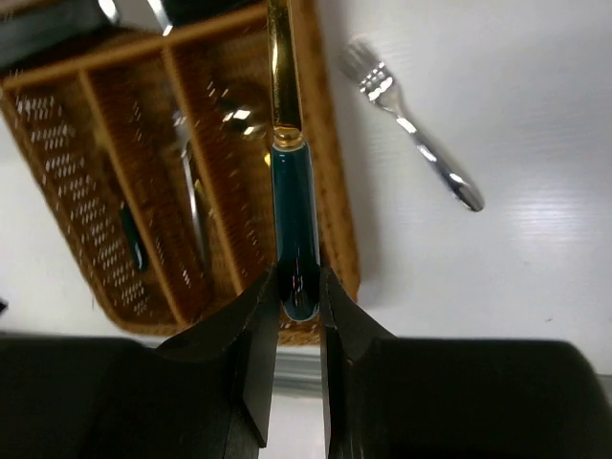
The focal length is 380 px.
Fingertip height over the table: 7.5 inches.
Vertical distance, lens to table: 12.1 inches.
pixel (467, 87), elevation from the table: 0.0 inches.
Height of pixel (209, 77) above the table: 0.7 inches.
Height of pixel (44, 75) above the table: 2.2 inches.
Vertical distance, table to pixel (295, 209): 7.8 inches.
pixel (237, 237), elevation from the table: 1.8 inches.
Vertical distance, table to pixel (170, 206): 0.6 inches.
